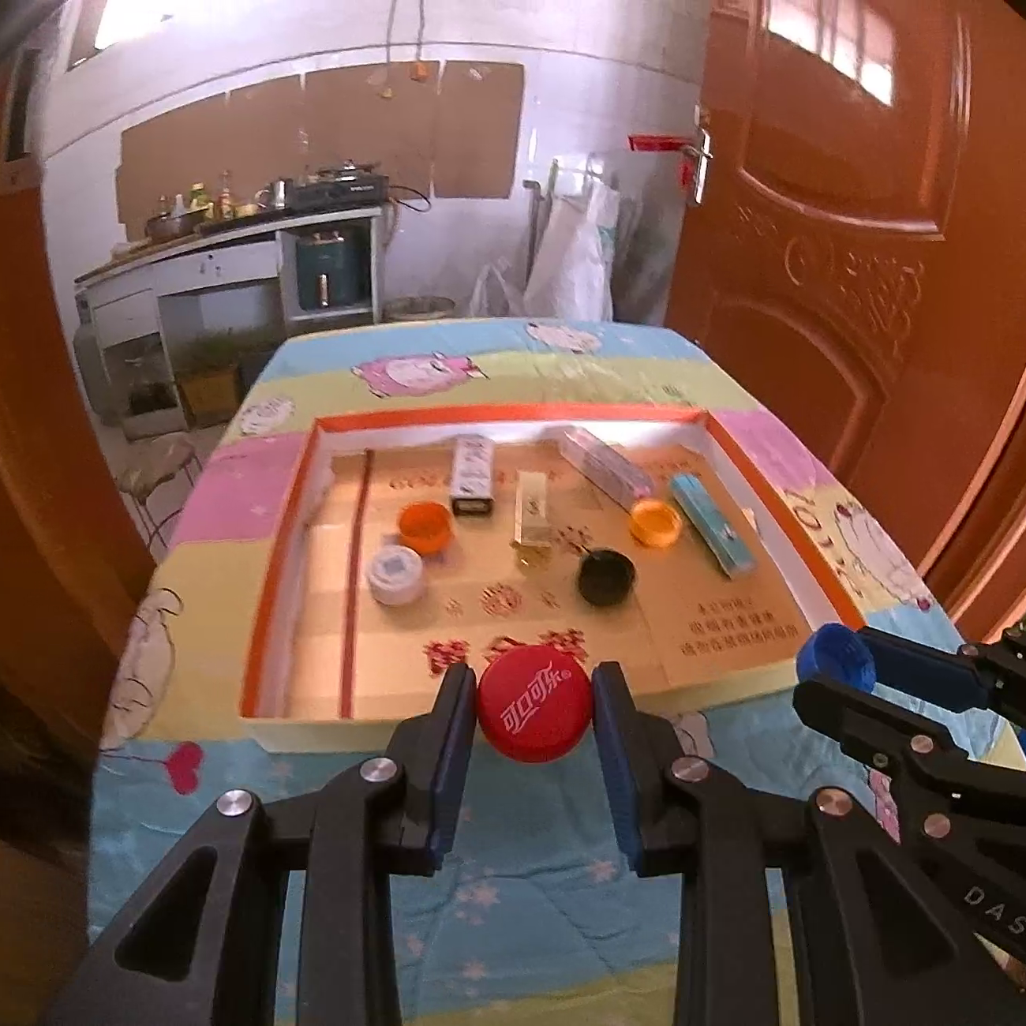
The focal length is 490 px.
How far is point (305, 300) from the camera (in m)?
1.40
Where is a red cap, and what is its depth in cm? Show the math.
Pixel: (533, 703)
Edge pixels: (534, 645), (534, 762)
Apparent size = 762 - 645 = 117 px
True size: about 2.9 cm
Distance from the camera = focal length * true size / apparent size = 490 * 2.9 / 117 = 12.1 cm
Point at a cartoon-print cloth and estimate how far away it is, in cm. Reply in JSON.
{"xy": [533, 924], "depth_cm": 13.9}
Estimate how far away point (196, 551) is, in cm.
24.5
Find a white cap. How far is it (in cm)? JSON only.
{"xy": [393, 574], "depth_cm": 23.2}
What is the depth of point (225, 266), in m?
1.13
